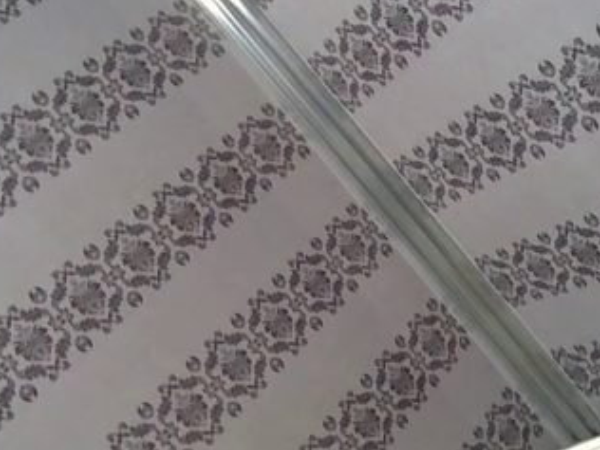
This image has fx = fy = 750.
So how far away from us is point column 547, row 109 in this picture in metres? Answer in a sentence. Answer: Point column 547, row 109 is at a depth of 0.62 meters.
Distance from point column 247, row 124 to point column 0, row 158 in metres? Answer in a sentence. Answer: The estimated distance from point column 247, row 124 to point column 0, row 158 is 0.24 meters.
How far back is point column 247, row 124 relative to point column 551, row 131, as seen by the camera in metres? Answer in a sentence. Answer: Point column 247, row 124 sits deeper in the scene than point column 551, row 131, by 0.13 meters.
